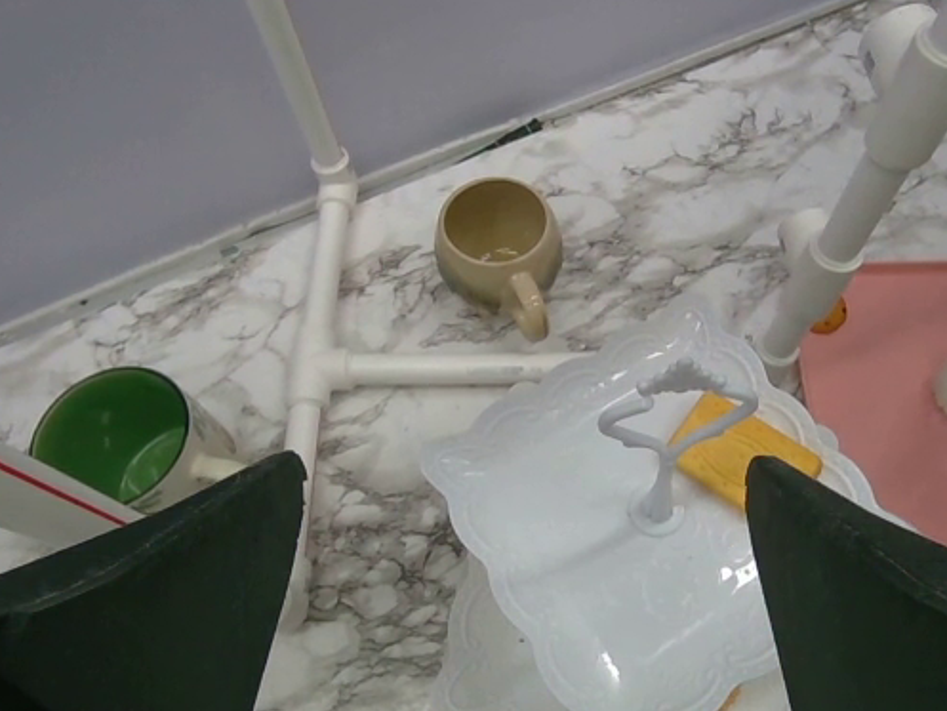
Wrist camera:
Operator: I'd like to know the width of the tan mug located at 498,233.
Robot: Roughly 10cm
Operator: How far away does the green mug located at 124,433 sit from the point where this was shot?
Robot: Roughly 53cm
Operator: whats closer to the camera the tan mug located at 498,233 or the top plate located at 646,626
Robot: The top plate
